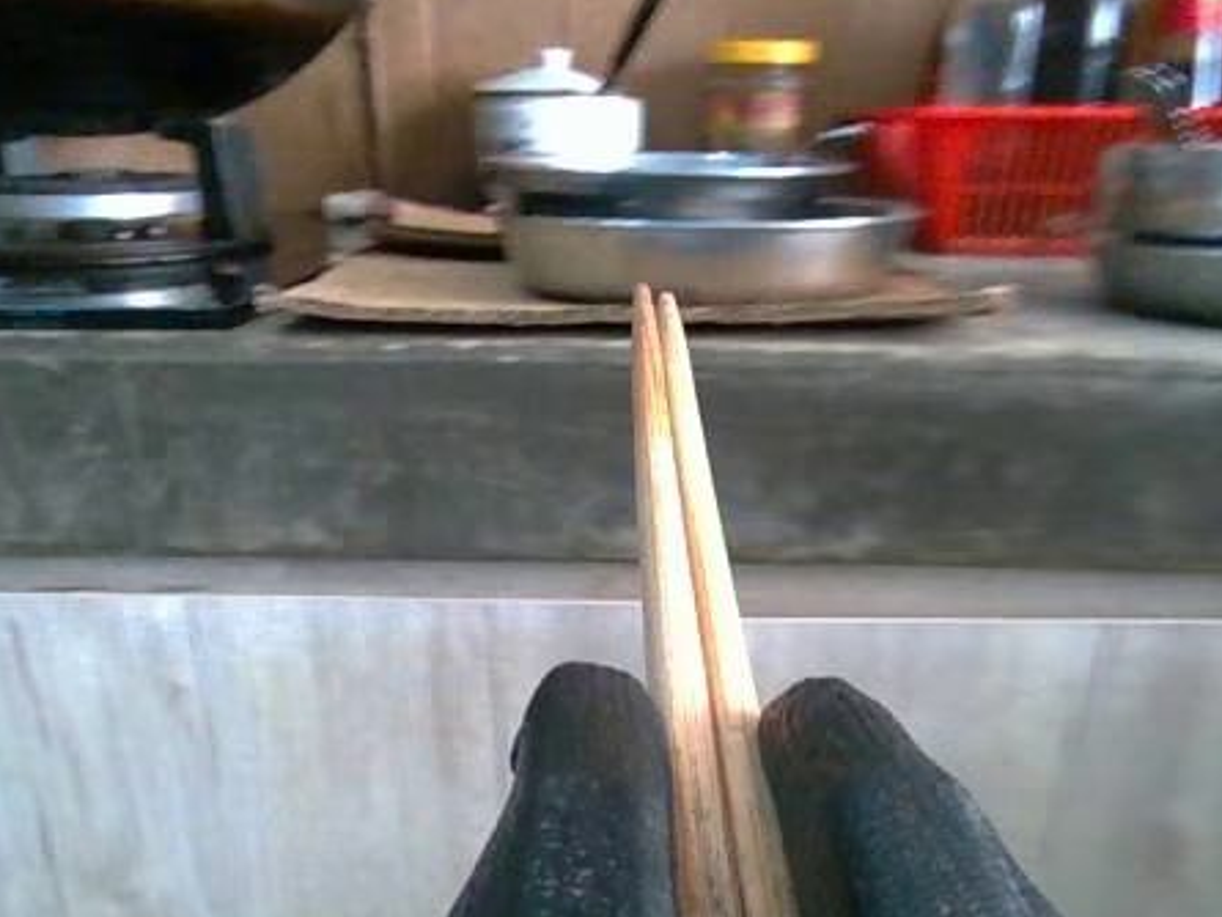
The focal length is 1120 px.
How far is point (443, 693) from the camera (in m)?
0.438
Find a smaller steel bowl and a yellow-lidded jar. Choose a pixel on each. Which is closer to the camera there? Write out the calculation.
Smaller steel bowl: pixel (652, 182), depth ≈ 41.6 cm
Yellow-lidded jar: pixel (756, 91), depth ≈ 76.3 cm
Depths: 41.6 < 76.3
Closer: smaller steel bowl
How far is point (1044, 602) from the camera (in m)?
0.410
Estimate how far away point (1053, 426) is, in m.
0.380
